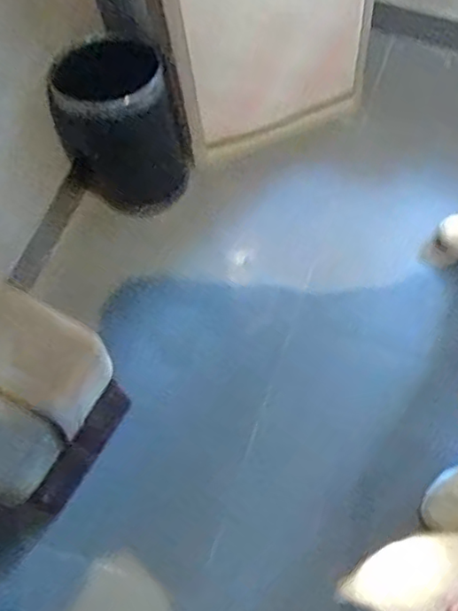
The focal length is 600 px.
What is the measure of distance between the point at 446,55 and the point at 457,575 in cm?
131.2

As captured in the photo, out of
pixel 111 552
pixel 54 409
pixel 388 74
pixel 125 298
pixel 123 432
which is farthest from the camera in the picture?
pixel 388 74

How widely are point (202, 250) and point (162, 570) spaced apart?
0.75m

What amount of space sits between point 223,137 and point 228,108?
88 millimetres

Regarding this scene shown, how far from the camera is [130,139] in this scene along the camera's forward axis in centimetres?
130.8

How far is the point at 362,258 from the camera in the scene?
1593 mm

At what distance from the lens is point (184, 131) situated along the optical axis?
4.635 feet

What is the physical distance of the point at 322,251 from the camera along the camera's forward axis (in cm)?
158.0

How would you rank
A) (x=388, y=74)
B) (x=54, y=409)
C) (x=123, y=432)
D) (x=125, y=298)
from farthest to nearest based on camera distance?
1. (x=388, y=74)
2. (x=125, y=298)
3. (x=123, y=432)
4. (x=54, y=409)

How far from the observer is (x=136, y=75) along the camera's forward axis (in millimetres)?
1220

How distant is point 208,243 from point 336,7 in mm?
598

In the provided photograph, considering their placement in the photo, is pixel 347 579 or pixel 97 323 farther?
pixel 97 323

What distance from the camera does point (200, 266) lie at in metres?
1.51

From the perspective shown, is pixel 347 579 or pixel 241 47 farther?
pixel 241 47

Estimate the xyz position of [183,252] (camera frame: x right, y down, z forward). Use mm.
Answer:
(-101, -124, 1524)

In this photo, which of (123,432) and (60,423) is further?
(123,432)

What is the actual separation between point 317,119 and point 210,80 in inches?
14.80

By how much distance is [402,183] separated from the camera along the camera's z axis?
1635mm

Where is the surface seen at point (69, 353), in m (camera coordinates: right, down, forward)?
(-0.261, 0.085, 1.075)

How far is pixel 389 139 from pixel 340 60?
0.32 metres

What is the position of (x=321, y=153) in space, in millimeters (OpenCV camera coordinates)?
(248, -396, 1607)

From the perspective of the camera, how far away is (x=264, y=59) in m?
1.33

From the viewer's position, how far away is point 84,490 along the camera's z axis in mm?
1213
